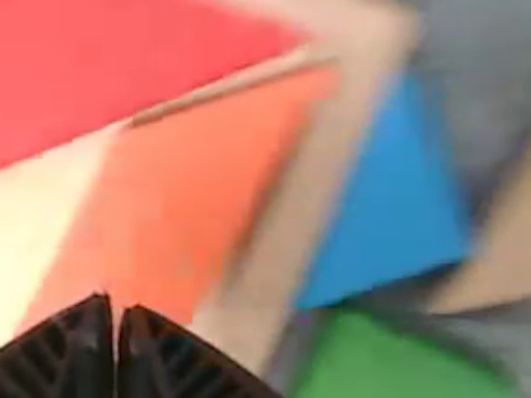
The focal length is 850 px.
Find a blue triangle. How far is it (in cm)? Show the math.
Position in the image: (401, 227)
Edge pixels: (344, 187), (470, 241)
Apparent size = √((470 - 344)² + (241 - 187)²) = 137 px
True size ≈ 2.3 cm
Distance = focal length · true size / apparent size = 850 · 2.3 / 137 = 14.3 cm
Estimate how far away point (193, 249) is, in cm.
14.1
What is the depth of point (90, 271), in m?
0.144
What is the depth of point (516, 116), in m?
0.145
